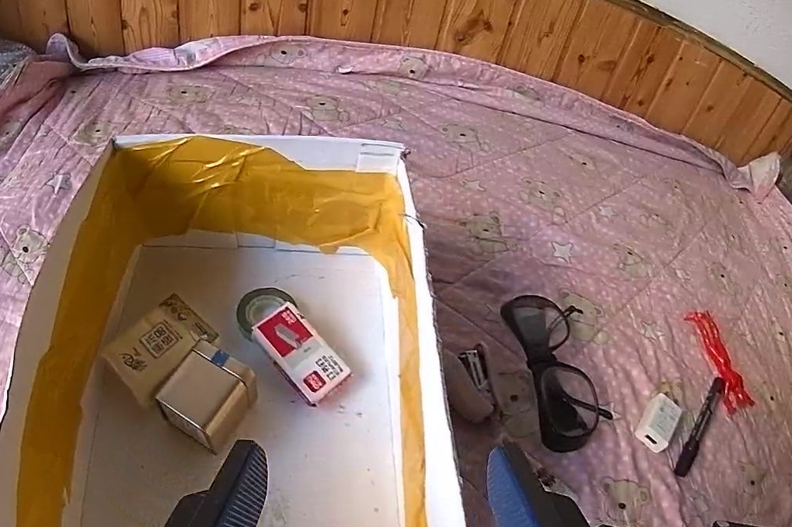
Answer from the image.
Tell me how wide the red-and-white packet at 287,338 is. 1.5 inches
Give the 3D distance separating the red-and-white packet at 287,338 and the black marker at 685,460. 13.9 inches
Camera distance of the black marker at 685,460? 13.7 inches
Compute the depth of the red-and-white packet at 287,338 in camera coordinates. 13.3 inches
